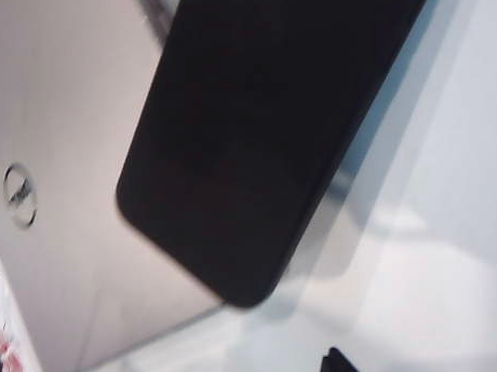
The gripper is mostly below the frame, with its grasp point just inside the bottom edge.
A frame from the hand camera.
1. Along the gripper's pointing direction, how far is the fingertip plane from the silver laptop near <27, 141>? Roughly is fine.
8 inches
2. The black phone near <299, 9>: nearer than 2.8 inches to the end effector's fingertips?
Nope
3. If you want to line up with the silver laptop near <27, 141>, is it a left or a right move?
Left
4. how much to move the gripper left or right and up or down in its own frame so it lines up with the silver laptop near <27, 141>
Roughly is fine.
4 inches to the left, then 2 inches down
